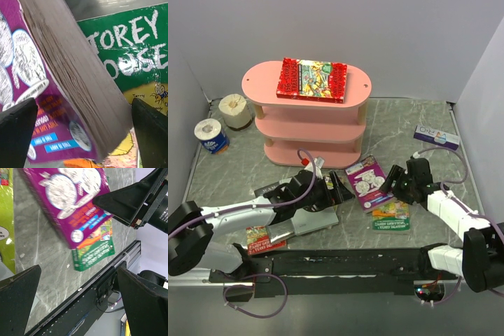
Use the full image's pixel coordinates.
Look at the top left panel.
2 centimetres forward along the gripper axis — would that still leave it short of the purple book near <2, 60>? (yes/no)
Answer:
Yes.
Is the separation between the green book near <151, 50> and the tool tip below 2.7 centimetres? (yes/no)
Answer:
No.
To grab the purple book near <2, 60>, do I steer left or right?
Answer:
Left, that's it.
